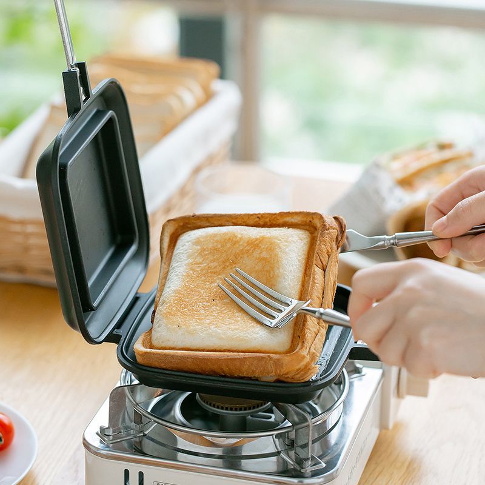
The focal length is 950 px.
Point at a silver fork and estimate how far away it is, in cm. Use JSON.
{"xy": [275, 304], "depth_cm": 56.8}
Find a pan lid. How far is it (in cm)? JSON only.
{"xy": [94, 205], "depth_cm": 63.2}
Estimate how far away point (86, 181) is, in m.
0.615
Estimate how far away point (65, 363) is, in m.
0.753
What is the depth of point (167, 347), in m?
0.568
